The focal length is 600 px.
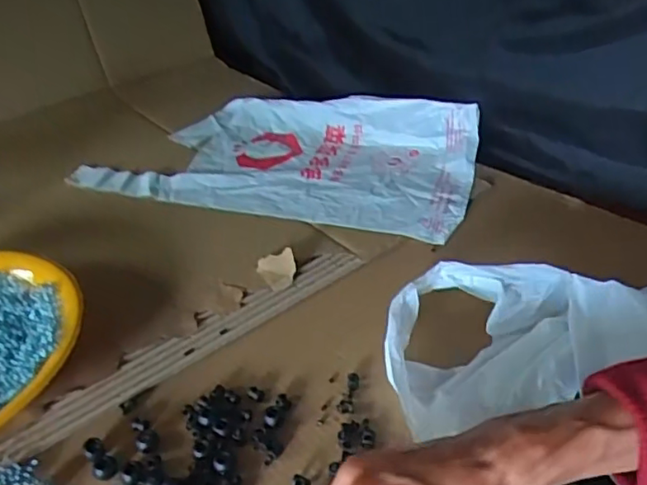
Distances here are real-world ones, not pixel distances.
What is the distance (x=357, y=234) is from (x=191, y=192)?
20.7cm

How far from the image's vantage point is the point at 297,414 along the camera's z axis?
439 mm

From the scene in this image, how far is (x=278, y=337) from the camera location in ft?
1.635

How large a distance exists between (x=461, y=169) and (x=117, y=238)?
0.384m

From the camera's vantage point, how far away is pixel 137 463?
408mm

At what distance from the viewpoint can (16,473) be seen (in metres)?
0.410

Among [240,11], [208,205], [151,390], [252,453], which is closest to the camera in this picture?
[252,453]

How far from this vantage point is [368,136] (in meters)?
0.753

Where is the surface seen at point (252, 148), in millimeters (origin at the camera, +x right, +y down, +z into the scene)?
(-92, -121, 771)

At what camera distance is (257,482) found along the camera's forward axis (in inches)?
15.57

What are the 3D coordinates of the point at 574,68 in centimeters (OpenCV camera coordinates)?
(25.1, -17.3, 59.8)

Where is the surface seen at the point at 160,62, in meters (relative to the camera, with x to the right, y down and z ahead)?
(-0.276, -0.306, 1.017)

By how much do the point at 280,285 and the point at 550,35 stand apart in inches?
14.46

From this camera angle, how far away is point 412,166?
0.706m

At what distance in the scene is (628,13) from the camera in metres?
0.548

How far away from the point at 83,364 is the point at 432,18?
1.684ft

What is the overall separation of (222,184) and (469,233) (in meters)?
0.288

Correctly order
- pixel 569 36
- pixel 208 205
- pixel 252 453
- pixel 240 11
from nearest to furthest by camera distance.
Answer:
pixel 252 453 < pixel 569 36 < pixel 208 205 < pixel 240 11

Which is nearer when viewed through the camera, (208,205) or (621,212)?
(621,212)

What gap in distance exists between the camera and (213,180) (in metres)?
0.707

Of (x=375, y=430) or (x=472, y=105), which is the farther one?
(x=472, y=105)

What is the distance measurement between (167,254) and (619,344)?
41.3cm

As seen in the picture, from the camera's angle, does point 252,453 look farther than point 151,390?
No
